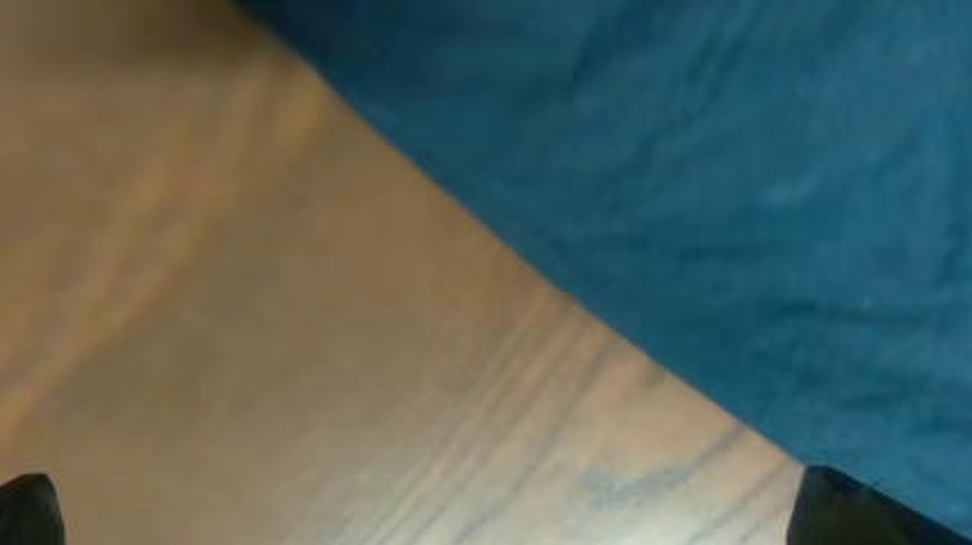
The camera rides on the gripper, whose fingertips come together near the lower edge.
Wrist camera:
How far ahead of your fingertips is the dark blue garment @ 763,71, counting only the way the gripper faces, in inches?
8.6 inches
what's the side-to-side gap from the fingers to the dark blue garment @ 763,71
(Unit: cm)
right by 13.1 centimeters
